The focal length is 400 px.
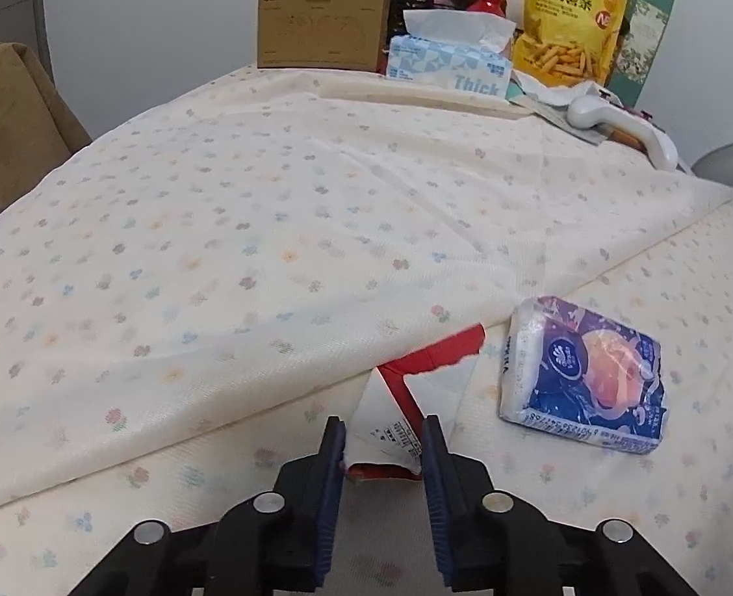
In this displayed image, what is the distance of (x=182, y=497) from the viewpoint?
4.32 inches

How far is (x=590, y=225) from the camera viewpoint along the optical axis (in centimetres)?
23.9

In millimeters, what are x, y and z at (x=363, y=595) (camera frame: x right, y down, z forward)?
(-2, 88, 95)

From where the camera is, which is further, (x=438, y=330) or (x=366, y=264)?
(x=366, y=264)

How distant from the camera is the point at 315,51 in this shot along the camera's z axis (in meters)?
0.43

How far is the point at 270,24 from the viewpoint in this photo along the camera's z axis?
0.41 meters

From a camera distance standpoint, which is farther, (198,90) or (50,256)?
(198,90)

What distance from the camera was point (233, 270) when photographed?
18.4 centimetres

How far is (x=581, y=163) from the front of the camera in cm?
29.4

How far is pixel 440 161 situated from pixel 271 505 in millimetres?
256

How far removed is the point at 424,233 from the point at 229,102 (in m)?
0.26

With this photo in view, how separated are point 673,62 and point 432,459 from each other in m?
1.04

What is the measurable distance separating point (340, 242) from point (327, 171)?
0.08 metres

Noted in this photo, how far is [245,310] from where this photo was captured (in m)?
0.17

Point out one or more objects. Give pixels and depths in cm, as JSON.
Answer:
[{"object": "yellow snack bag", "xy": [572, 16], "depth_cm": 49.1}, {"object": "tablecloth", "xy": [184, 275], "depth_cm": 17.9}, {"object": "blue tissue pack", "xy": [585, 377], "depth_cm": 13.5}]

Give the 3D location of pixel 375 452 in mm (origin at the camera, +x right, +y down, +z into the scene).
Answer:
(3, 51, 127)

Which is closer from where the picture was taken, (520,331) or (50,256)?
(520,331)

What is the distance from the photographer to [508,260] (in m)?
0.20
